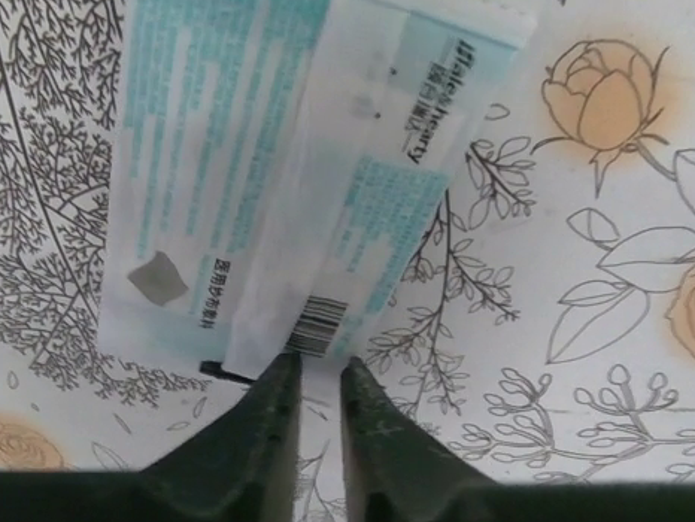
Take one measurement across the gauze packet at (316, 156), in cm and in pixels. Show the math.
Physical size ≈ 6.2 cm
Endpoints: (117, 136), (453, 171)
Apparent size = √((453 - 117)² + (171 - 136)²) = 338 px
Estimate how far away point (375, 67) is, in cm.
10.4
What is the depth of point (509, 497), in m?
0.034
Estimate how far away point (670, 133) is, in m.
0.104
